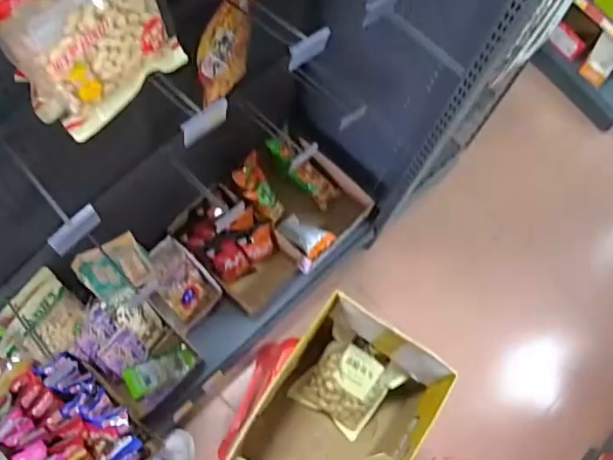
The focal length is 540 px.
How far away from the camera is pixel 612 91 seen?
1.838 m

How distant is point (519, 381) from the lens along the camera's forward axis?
1.597m

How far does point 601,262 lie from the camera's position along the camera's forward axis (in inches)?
78.28

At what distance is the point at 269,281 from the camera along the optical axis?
1.339m

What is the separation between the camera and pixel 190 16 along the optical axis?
675 millimetres

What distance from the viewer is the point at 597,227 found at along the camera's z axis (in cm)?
194.8
